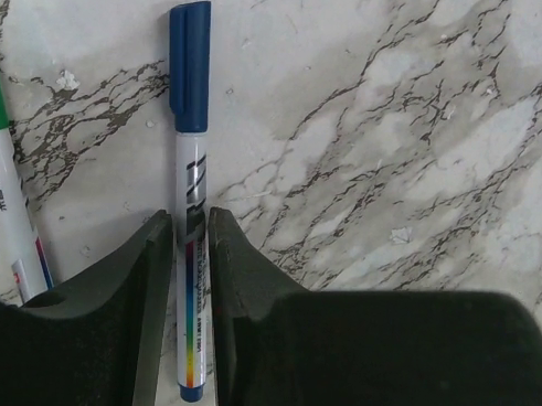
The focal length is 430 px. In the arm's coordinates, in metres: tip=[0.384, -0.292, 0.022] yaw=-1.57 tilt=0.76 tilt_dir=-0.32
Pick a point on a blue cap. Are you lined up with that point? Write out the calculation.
Blue cap: at (190, 20)
Going straight down, the gripper lands at: (189, 218)
Offset right in the image ≈ -0.002 m
Offset up in the image ≈ 0.064 m
Image right, in the arm's axes = (cos(yaw), sin(yaw)) = (cos(-1.57), sin(-1.57)) = (0.001, -1.000)
Image up, in the arm's axes = (-sin(yaw), cos(yaw)) = (1.000, 0.001)
Move = offset right × image right + offset up × image up = -0.002 × (0.001, -1.000) + 0.064 × (1.000, 0.001) = (0.064, 0.002) m
Target = tip + move = (0.384, -0.292) + (0.064, 0.002) = (0.448, -0.290) m
Distance to move = √(0.064² + 0.002²) = 0.064 m
Lined up (within 0.02 m)? 0.064 ≥ 0.02, so no
